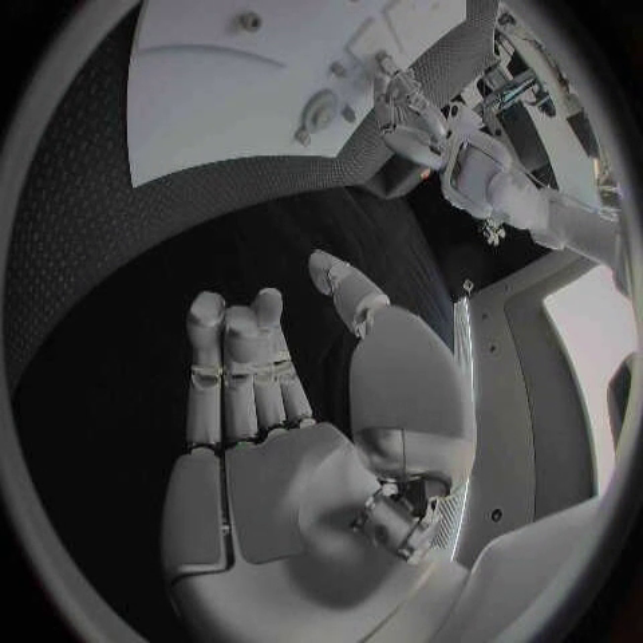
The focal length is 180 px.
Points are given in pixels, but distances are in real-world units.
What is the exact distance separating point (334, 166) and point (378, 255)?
0.996m

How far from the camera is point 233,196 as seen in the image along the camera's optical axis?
24.8 cm

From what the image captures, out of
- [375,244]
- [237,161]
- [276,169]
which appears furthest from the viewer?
[375,244]

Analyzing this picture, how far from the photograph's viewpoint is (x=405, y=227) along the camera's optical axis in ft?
6.125

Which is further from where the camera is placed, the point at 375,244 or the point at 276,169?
the point at 375,244

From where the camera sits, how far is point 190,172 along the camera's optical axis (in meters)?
0.150

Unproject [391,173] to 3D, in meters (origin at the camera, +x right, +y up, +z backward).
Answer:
(0.609, 0.959, -1.201)

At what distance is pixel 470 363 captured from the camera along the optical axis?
2.135m

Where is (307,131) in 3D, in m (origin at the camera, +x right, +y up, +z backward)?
(-0.013, 0.227, -0.213)

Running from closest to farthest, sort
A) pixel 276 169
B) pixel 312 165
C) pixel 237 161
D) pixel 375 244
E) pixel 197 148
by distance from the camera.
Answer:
pixel 197 148 < pixel 237 161 < pixel 276 169 < pixel 312 165 < pixel 375 244

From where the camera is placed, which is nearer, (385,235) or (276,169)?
(276,169)

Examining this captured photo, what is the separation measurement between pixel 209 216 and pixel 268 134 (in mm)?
136

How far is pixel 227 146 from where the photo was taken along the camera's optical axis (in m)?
0.159

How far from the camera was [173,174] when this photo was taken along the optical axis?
134 millimetres

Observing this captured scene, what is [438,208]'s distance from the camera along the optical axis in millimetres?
2187

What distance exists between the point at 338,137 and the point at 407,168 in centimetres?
127.2

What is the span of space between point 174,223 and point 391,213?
1.986m

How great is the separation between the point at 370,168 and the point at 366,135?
0.854 feet

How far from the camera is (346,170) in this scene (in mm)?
470

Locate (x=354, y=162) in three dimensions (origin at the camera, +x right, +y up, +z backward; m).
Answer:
(0.113, 0.377, -0.451)

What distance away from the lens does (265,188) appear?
0.968 feet

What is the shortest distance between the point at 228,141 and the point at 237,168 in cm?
4.9
